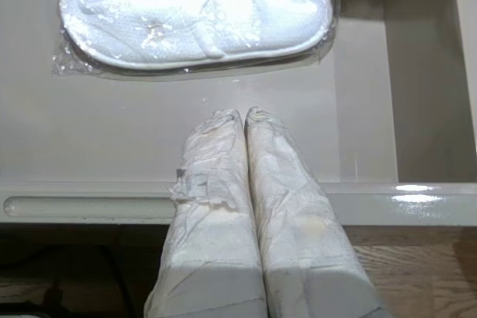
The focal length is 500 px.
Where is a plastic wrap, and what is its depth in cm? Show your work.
Position in the image: (179, 9)
Opposite edges: (59, 7), (339, 2)
Span in pixels = √((339 − 59)² + (7 − 2)²) = 280 px
True span ≈ 28.4 cm
Depth = focal length × true span / span in pixels = 500 × 28.4 / 280 = 50.7 cm
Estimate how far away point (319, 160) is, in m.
0.498
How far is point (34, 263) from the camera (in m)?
0.855
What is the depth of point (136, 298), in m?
0.841
